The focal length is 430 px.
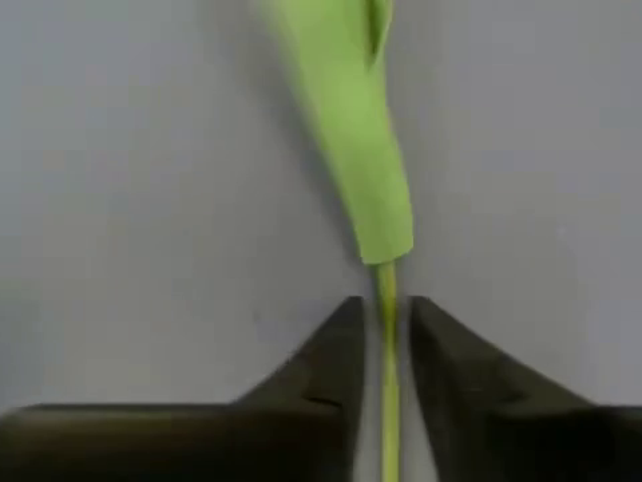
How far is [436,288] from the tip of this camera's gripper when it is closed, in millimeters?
14

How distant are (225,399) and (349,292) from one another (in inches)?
1.63

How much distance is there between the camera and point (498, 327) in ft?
0.365

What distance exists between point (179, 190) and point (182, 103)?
21 millimetres

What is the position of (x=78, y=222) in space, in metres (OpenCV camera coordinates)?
(-0.057, -0.004, 0.106)

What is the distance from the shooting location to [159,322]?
0.355 ft

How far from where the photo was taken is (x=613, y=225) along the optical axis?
0.361 feet

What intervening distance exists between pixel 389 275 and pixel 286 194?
0.105 feet

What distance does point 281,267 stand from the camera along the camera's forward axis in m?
0.108

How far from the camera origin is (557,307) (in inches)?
4.39

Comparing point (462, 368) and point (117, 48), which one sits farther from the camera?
point (117, 48)

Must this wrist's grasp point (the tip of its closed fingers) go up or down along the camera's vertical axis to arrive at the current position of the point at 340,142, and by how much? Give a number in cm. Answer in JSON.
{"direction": "up", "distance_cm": 4.1}

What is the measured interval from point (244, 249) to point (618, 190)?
0.099m

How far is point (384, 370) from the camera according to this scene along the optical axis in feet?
0.348

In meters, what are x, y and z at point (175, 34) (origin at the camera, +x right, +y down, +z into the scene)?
(-0.034, -0.048, 0.103)

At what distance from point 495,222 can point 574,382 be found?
0.163 feet

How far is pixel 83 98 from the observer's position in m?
0.103

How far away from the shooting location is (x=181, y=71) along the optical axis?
104mm

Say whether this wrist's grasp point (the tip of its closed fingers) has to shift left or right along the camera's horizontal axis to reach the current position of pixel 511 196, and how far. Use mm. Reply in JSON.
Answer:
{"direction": "right", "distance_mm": 32}

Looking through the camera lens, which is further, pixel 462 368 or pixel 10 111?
pixel 10 111

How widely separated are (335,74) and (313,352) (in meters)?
0.059

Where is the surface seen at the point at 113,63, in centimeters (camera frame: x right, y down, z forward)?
(-4.8, -4.1, 10.3)

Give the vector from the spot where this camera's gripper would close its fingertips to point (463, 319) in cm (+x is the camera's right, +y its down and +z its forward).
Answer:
(2.0, 0.2, 0.3)

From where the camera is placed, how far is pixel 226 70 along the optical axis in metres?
0.104
